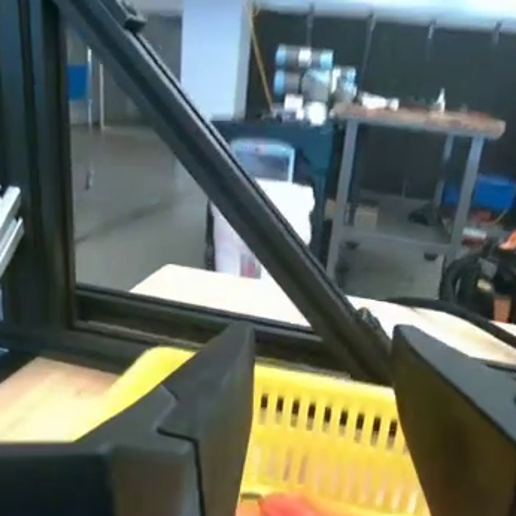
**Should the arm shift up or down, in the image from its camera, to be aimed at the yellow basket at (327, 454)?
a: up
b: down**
b

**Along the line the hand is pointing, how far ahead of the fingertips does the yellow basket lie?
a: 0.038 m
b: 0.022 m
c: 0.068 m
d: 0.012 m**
c

